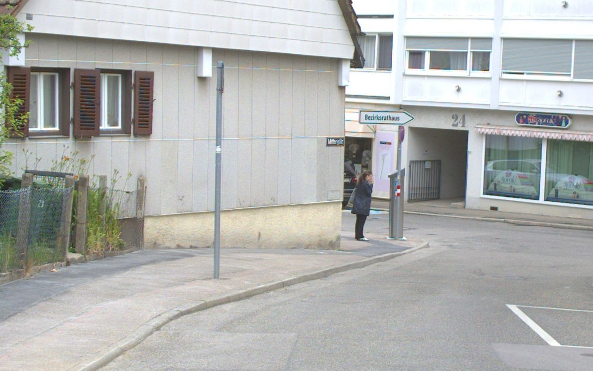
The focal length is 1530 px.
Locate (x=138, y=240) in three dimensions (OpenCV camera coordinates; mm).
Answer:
(-2587, 903, 25149)

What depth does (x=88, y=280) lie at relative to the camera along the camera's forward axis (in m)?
19.3

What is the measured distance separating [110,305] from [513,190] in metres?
34.6

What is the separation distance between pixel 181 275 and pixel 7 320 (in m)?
6.83

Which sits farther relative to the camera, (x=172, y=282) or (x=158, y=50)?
(x=158, y=50)

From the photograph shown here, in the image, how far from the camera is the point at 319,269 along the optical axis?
80.2 ft

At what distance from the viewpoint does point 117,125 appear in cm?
2488

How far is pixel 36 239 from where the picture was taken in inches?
738

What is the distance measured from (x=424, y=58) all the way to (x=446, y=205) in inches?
198

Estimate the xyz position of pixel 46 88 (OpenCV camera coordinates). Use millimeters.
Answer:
(-3880, -1488, 23867)

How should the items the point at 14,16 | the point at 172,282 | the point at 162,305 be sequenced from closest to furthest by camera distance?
the point at 162,305
the point at 172,282
the point at 14,16

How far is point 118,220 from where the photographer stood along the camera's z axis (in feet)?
76.2

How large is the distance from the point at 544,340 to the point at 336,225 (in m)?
14.2

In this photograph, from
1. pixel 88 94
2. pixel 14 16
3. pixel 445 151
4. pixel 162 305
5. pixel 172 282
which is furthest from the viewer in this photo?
pixel 445 151

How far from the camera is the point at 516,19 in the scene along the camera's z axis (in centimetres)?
4940

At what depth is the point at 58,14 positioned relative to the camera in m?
23.1

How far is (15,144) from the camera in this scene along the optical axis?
22767 mm

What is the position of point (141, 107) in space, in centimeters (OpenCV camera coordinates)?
(-255, -127, 2523)

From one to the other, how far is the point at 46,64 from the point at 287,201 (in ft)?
22.0

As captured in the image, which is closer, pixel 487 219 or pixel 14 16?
pixel 14 16

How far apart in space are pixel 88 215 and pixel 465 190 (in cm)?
3390

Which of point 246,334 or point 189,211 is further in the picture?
point 189,211

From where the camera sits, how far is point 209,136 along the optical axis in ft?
87.0
